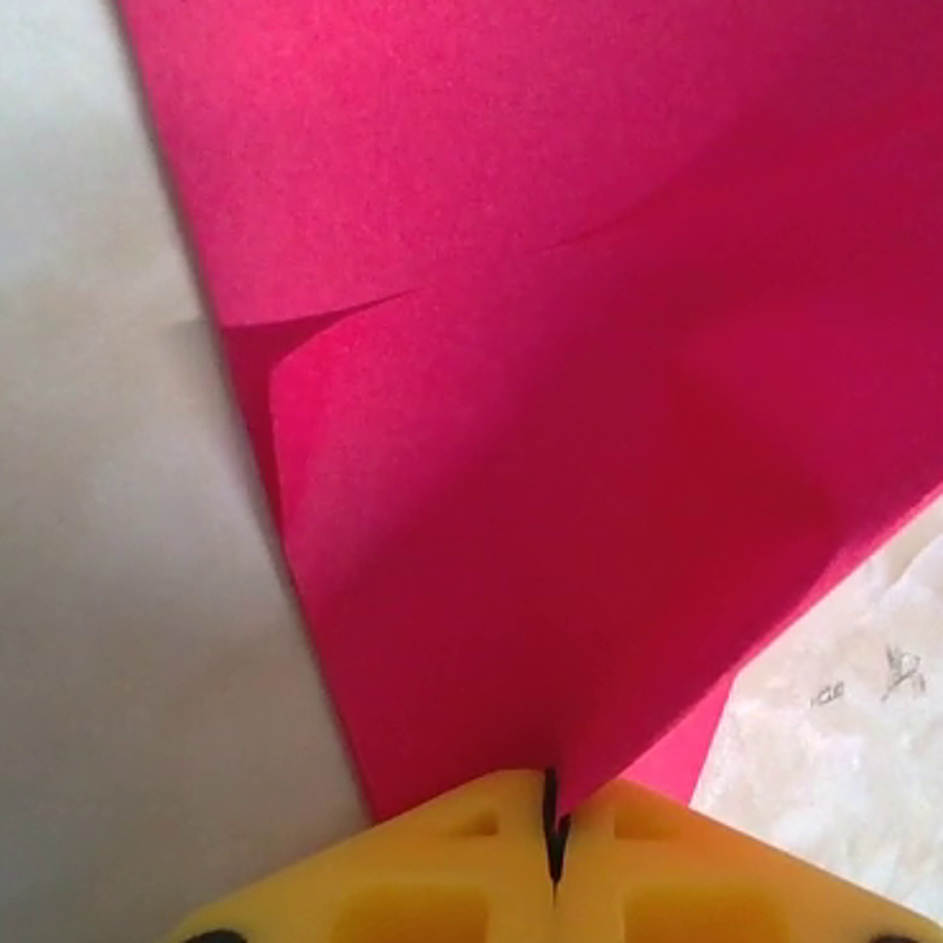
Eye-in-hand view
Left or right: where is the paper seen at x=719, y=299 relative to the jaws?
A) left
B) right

B) right

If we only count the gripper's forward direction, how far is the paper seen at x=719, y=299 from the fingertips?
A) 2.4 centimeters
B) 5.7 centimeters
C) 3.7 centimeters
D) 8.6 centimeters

A) 2.4 centimeters

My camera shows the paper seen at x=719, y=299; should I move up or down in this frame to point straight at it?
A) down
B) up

B) up

